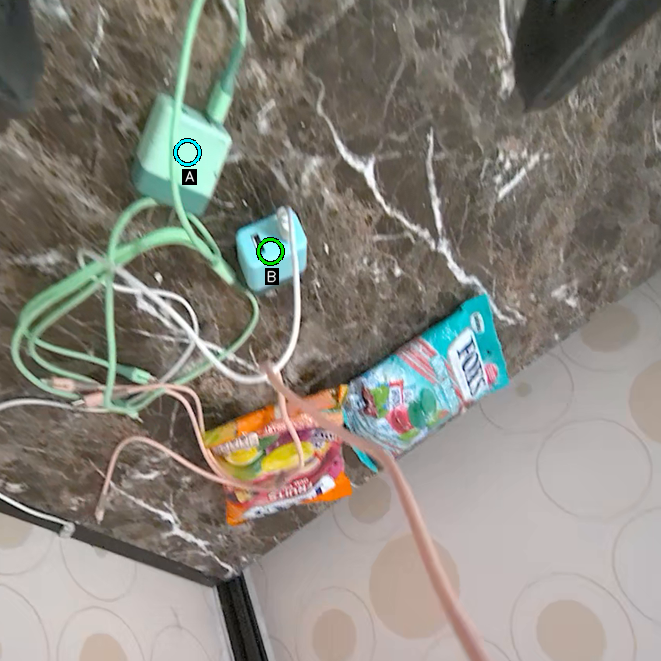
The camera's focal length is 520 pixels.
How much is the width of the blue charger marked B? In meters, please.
~0.046 m
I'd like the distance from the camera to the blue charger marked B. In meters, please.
~0.334 m
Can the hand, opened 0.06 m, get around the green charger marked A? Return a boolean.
true
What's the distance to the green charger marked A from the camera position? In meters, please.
~0.276 m
